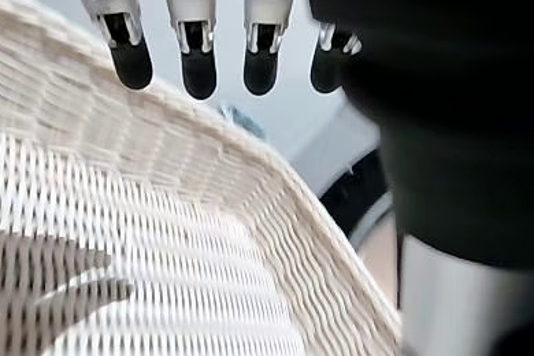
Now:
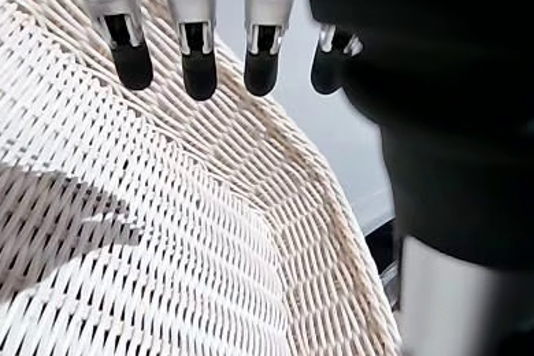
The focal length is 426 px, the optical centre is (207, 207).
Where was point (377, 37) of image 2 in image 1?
on the gripper
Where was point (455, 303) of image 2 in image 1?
on the gripper
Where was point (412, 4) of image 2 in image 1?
on the gripper
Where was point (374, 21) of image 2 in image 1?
on the gripper
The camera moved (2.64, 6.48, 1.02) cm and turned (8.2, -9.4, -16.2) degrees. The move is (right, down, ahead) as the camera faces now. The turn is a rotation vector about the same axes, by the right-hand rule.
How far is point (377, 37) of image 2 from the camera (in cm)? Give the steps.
Match in image 1: it moves with the camera, so can't triangulate
Depth ≈ 5.4 cm
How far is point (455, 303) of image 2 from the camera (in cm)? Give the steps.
Match in image 1: it moves with the camera, so can't triangulate
Depth ≈ 6.4 cm
